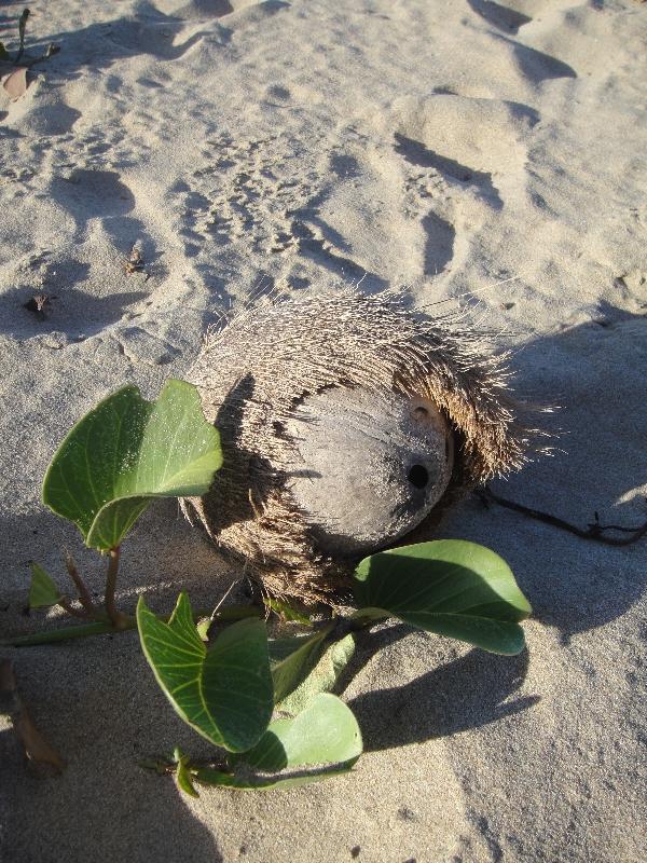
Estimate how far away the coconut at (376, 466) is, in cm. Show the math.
Edges: (220, 440), (535, 440)
True size ~ 16.5 cm
Size in the image = 535 - 220 = 315 px
Focal length ~ 930 px
Distance = focal length * true size / size in the image = 930 * 16.5 / 315 = 48.7 cm
